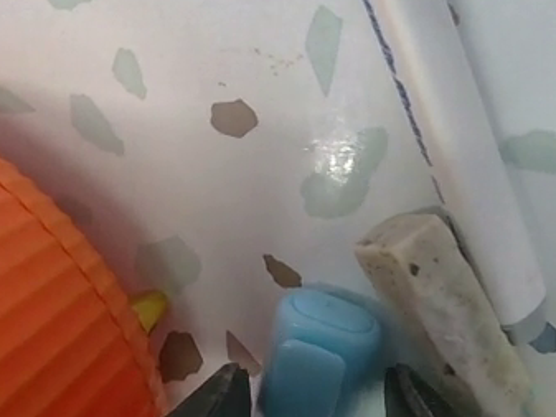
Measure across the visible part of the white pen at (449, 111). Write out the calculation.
Real span ≈ 1.3 cm
Opposite edges: (415, 124), (482, 100)
Span in pixels = √((482 − 415)² + (124 − 100)²) = 71 px
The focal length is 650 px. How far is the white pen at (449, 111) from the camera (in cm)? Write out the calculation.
Distance from the camera = focal length × real span / span in pixels = 650 × 1.3 / 71 = 11.9 cm
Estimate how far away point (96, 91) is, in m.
0.139
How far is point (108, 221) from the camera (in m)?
0.156
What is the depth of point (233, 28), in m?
0.123
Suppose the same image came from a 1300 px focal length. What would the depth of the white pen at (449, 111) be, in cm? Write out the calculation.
Distance from the camera = focal length × real span / span in pixels = 1300 × 1.3 / 71 = 23.8 cm
